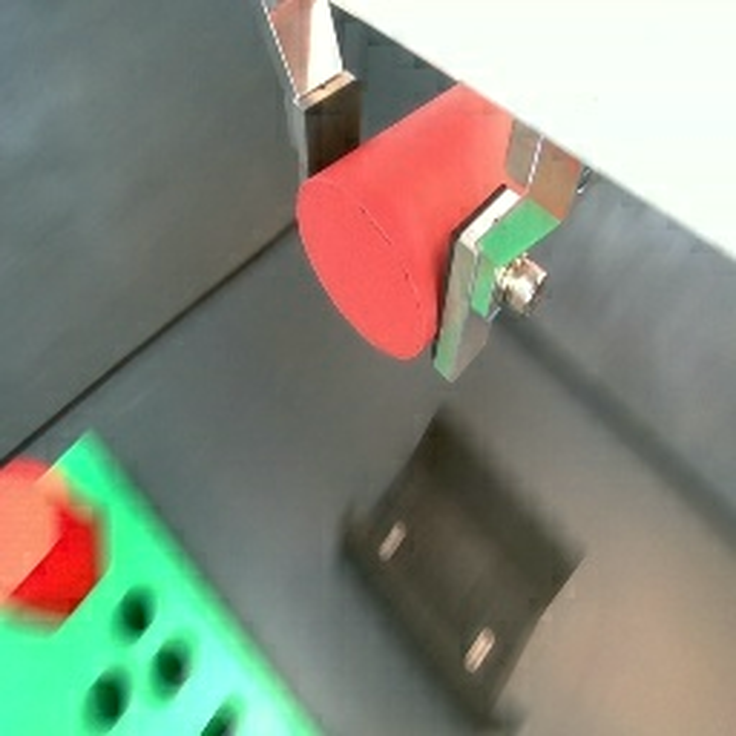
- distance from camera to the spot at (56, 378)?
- 33.9 cm, roughly.
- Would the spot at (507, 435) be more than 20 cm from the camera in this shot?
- yes
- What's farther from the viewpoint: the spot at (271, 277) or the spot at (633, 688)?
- The farther one is the spot at (271, 277).
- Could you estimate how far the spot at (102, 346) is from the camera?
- It's roughly 35.5 cm from the lens.
